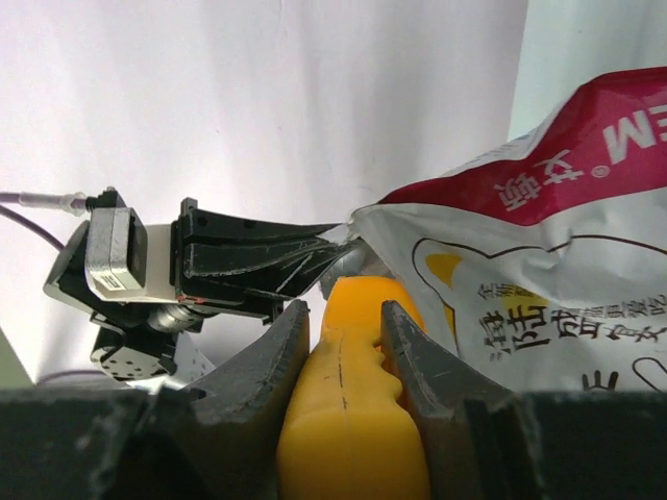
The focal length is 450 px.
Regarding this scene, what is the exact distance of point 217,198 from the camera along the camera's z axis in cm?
76.2

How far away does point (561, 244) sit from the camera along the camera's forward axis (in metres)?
0.212

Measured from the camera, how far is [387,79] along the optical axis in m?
0.673

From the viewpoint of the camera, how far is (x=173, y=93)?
664 mm

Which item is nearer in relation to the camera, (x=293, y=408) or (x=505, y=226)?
(x=293, y=408)

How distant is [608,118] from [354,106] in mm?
499

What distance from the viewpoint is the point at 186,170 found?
2.393ft

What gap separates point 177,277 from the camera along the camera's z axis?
1.008 feet

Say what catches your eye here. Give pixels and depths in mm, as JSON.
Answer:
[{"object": "yellow scoop", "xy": [348, 417], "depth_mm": 67}, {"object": "pet food bag", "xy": [632, 260], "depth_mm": 208}]

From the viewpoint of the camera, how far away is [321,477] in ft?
0.209

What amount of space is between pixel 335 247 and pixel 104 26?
1.694 feet

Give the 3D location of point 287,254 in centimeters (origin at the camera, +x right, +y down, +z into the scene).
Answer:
(-3.3, 0.3, 32.3)

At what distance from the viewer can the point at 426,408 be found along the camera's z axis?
0.204ft

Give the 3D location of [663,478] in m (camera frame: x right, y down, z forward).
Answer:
(0.022, 0.016, 0.029)

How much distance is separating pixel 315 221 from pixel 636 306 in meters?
0.618

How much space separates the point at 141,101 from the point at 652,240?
0.670 m

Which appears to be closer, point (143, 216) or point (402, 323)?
point (402, 323)

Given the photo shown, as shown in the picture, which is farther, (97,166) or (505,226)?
(97,166)
